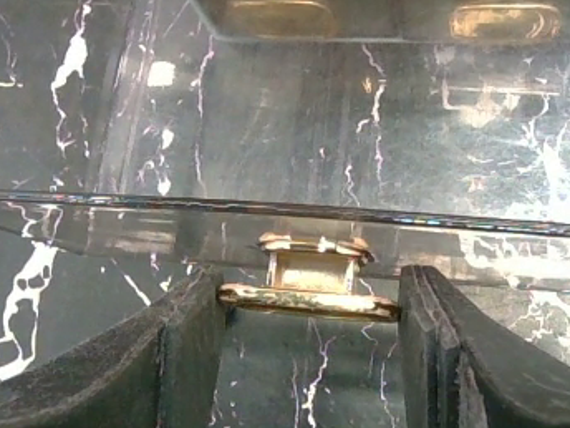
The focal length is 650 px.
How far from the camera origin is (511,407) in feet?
0.21

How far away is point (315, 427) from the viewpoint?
0.793 ft

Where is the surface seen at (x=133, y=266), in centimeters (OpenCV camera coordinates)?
(-6.2, 2.2, 27.8)

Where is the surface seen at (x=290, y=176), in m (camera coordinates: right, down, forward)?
(0.003, -0.015, 0.271)

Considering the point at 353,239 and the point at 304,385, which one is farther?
the point at 304,385

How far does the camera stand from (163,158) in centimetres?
28.9

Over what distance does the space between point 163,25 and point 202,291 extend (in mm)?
211

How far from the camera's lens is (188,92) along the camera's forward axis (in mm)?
295

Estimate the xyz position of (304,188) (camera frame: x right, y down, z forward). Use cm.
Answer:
(0.8, -1.1, 26.8)

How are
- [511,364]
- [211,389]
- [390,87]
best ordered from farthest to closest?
1. [390,87]
2. [211,389]
3. [511,364]

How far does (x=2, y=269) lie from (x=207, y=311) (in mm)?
194

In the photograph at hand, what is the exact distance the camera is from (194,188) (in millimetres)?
281

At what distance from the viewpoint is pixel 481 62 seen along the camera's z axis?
264 mm

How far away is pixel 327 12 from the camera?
24.6 centimetres

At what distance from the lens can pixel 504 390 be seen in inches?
2.87

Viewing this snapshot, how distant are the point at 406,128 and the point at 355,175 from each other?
0.03 meters

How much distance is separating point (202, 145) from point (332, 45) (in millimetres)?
71

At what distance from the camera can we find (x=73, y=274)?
28.4cm

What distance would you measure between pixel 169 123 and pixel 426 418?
0.21 metres

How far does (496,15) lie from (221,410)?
177 mm

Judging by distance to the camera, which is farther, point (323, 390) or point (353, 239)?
point (323, 390)

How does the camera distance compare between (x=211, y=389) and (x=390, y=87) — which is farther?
(x=390, y=87)

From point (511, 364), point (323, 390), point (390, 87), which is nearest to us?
point (511, 364)
